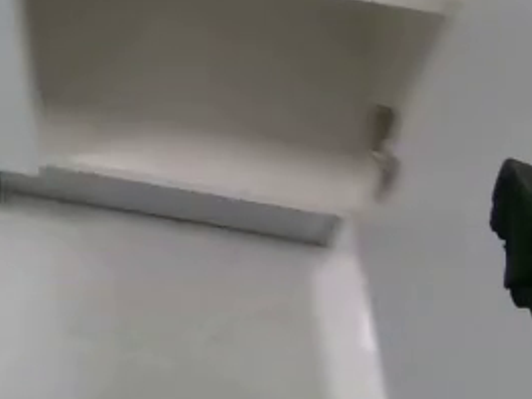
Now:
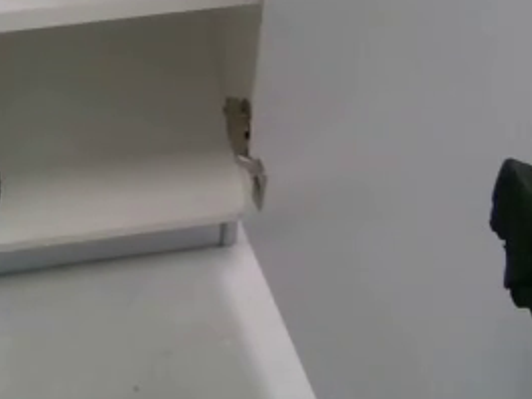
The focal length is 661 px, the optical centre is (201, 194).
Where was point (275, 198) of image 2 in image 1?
[400, 196]
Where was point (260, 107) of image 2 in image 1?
[413, 108]
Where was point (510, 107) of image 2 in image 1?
out of view
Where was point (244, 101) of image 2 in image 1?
[390, 111]
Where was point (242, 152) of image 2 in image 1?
[376, 149]
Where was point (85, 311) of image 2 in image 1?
[187, 261]
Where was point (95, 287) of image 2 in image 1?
[200, 245]
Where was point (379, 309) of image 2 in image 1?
[491, 269]
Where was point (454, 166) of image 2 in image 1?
out of view
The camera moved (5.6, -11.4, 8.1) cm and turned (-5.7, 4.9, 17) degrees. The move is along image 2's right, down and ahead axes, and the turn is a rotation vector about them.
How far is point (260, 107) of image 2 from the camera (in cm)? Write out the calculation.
In image 1: (413, 108)
Lens distortion: small
With the camera's turn undone = (413, 108) rotated by (5.7, -4.9, -17) degrees = (313, -7)
Shift in y = -7 - 107 = -114 px
Pixels from centre = -7 - 194 = -201 px
Depth = (focal length * move down - pixels from centre * move ahead) / shift = (661 * (-11.4) - (-201) * 8.1) / (-114) = (-7535.4 - (-1628.1)) / (-114) = -5907.3 / (-114) = 51.8 cm
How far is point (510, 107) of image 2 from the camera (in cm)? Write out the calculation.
In image 1: out of view, so can't triangulate
Depth by eye ~ 22.3 cm
